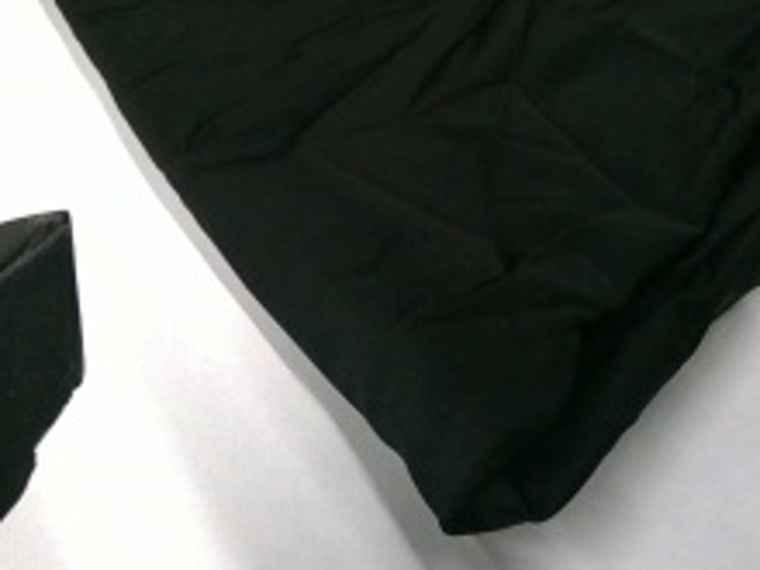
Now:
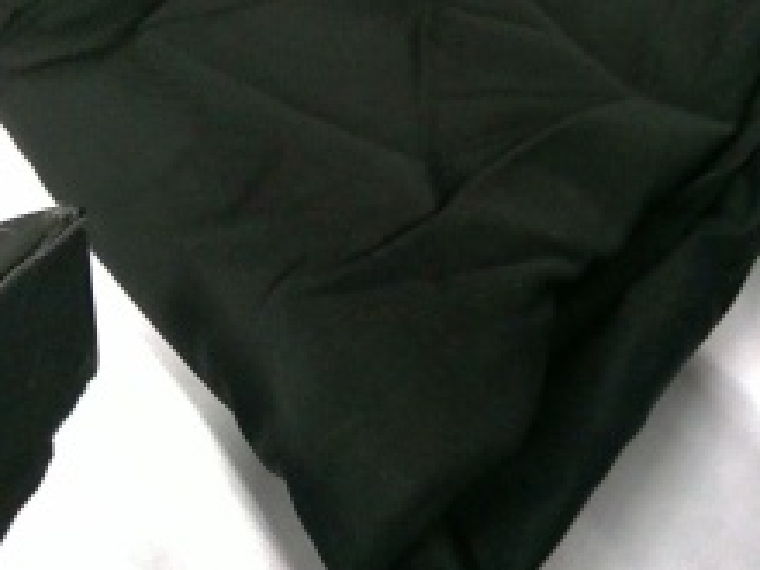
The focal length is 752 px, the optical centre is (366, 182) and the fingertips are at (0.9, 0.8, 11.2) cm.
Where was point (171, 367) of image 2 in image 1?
[312, 384]
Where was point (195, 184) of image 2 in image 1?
[338, 251]
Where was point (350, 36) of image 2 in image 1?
[440, 154]
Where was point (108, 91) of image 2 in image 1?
[275, 184]
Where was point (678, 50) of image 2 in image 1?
[665, 175]
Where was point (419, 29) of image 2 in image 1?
[487, 151]
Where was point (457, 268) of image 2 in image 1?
[520, 309]
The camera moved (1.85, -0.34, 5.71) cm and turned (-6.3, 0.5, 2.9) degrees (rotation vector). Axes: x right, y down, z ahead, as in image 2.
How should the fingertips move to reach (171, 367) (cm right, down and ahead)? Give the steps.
In image 1: (312, 384)
Lens distortion: small
With the camera's turn undone = (312, 384) rotated by (6.3, -0.5, -2.9) degrees = (315, 300)
Parallax in x = 315 - 171 = 144 px
Pixels from centre = 315 - 366 = -51 px
Depth = (focal length · move right - pixels from centre · move ahead) / parallax = (752 · 1.85 - (-51) · 5.71) / 144 = (1391.2 - (-291.21)) / 144 = 1682.41 / 144 = 11.7 cm
Right of the camera = (x - centre x) · depth / focal length = (171 - 366) · 11.7 / 752 = -3.0 cm
Down from the camera = (y - centre y) · depth / focal length = (367 - 182) · 11.7 / 752 = 2.9 cm
Offset = (right, down, depth) - fingertips = (-3.0, 2.9, 11.7) - (0.9, 0.8, 11.2) = (-3.9, 2.1, 0.5) cm
Between the fingers? no
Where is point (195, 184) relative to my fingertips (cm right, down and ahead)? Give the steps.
In image 1: (338, 251)
Lens distortion: small
With the camera's turn undone = (338, 251) rotated by (6.3, -0.5, -2.9) degrees = (333, 170)
Parallax in x = 333 - 195 = 138 px
Pixels from centre = 333 - 366 = -33 px
Depth = (focal length · move right - pixels from centre · move ahead) / parallax = (752 · 1.85 - (-33) · 5.71) / 138 = (1391.2 - (-188.43)) / 138 = 1579.63 / 138 = 11.4 cm
Right of the camera = (x - centre x) · depth / focal length = (195 - 366) · 11.4 / 752 = -2.6 cm
Down from the camera = (y - centre y) · depth / focal length = (184 - 182) · 11.4 / 752 = 0.0 cm
Offset = (right, down, depth) - fingertips = (-2.6, 0.0, 11.4) - (0.9, 0.8, 11.2) = (-3.5, -0.8, 0.2) cm
Between the fingers? maybe
